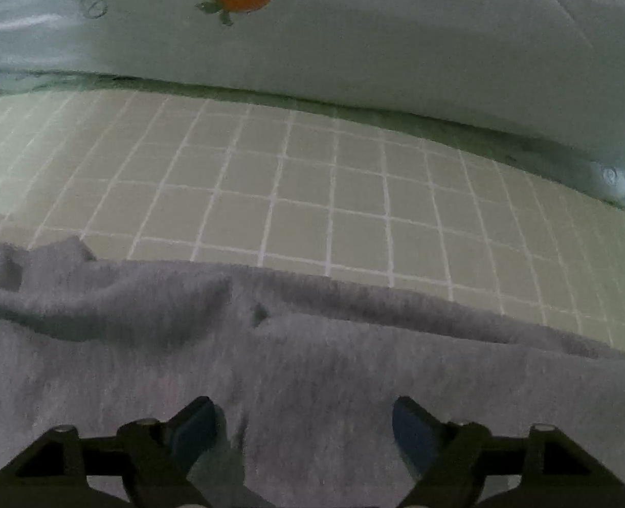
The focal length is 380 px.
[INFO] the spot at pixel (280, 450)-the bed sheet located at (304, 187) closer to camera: The spot at pixel (280, 450)
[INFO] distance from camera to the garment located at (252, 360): 0.15m
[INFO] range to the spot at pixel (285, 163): 0.26m
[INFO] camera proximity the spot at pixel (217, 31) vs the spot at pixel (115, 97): The spot at pixel (217, 31)
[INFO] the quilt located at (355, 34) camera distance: 0.24m
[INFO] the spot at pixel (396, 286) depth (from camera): 0.21m
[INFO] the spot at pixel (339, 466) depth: 0.13m
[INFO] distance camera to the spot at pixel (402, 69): 0.26m
